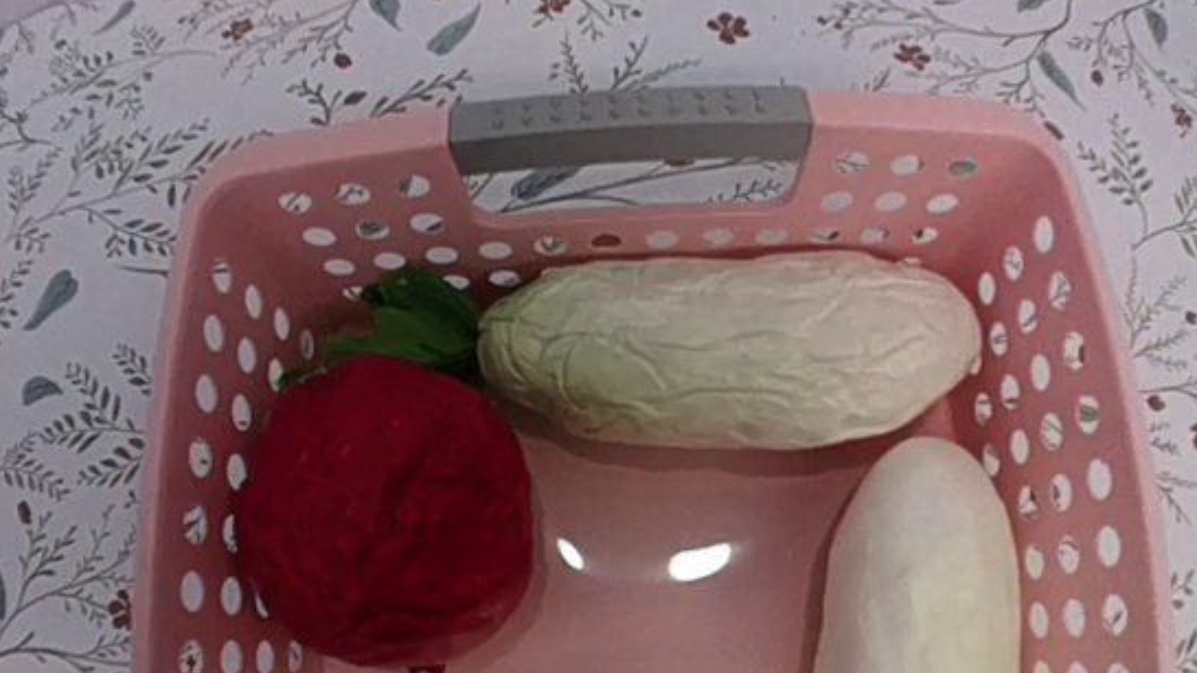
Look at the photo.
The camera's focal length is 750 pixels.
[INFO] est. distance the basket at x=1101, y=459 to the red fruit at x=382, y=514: 6.0 inches
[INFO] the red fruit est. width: 2.6 inches
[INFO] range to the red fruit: 5.6 inches
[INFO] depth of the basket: 5.3 inches
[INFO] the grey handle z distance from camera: 5.9 inches
